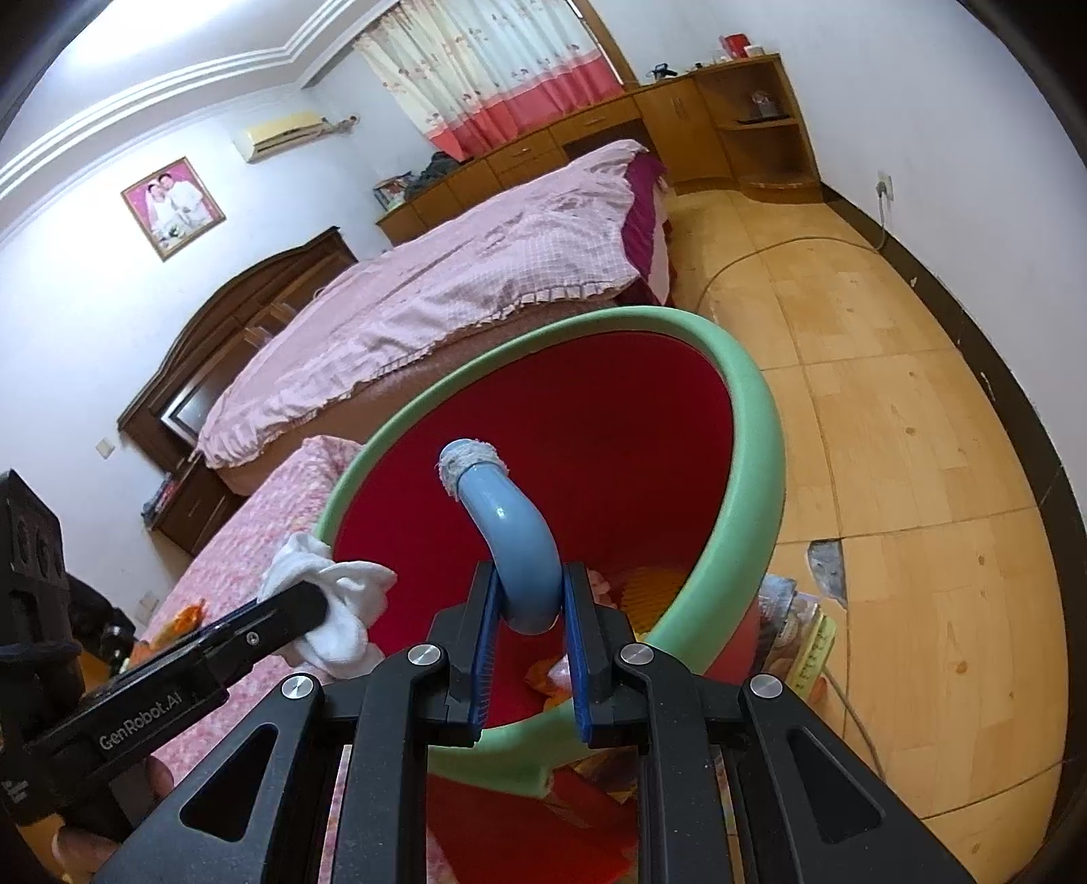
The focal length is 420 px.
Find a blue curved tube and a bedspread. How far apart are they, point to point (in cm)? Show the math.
Blue curved tube: at (518, 538), depth ≈ 11.1 cm
Bedspread: at (545, 241), depth ≈ 65.0 cm
Offset in the image plane ≈ 40.5 cm
Depth offset = 65.0 - 11.1 = 53.9 cm
Distance = √(offset in the image plane² + depth offset²) = √(40.5² + 53.9²) = 67.4 cm
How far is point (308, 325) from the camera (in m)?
1.81
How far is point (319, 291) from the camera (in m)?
2.38
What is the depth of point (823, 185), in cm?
132.0
